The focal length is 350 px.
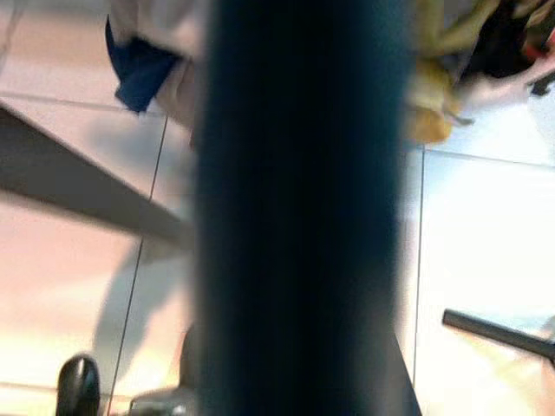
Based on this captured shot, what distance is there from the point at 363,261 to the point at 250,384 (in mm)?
38

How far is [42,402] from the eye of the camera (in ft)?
2.008

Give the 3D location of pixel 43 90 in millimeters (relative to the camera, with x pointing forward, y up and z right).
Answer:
(679, 217, -453)

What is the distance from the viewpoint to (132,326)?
0.633 metres

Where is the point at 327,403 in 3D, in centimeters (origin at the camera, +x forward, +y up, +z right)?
(7.4, -4.3, 1.1)

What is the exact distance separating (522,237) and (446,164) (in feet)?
0.663

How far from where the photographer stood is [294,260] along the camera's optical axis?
0.079 m

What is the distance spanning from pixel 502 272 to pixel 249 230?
0.736 m

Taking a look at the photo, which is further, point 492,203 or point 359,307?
point 492,203

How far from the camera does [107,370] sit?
622 millimetres

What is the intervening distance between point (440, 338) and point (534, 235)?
10.82 inches

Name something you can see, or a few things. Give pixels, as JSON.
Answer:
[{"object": "dark blurred bar", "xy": [299, 208]}]

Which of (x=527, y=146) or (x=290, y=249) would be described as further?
(x=527, y=146)

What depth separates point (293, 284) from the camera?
0.257ft

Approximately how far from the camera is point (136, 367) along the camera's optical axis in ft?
2.046

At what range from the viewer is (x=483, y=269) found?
0.662 metres

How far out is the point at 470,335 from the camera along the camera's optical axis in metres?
0.647
